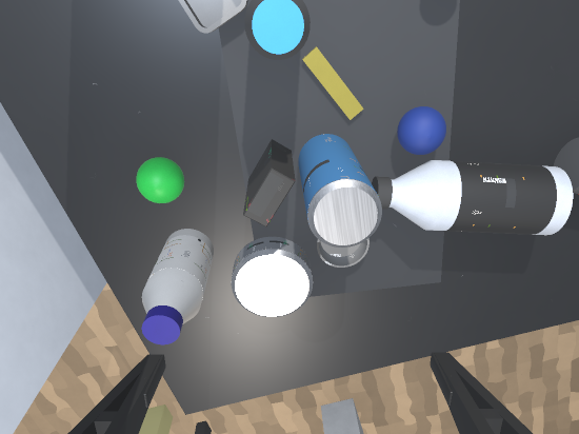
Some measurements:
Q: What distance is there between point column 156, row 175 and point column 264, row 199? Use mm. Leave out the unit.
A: 108
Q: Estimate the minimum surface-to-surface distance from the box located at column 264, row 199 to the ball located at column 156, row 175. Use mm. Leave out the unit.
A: 59
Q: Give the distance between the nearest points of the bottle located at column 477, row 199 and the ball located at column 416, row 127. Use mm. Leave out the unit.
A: 7
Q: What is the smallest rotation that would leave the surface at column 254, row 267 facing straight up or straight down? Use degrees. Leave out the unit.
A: 0
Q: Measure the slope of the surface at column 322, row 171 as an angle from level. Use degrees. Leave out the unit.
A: 90
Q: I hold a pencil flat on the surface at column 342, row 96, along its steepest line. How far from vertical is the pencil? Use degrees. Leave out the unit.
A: 90
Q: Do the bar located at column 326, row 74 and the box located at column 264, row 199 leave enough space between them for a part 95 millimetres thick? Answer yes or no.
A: no
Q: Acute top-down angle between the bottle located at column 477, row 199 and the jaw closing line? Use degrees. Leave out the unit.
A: 4
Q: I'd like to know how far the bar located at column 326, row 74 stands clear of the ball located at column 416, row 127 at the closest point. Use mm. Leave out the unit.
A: 34
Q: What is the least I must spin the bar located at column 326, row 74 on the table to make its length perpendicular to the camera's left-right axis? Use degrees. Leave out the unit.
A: 37
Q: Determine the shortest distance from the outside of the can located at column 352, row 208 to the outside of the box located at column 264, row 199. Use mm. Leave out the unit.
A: 8
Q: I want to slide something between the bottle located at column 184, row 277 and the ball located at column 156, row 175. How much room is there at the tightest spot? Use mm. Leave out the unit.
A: 40
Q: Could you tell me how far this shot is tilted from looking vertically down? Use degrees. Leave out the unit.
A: 25
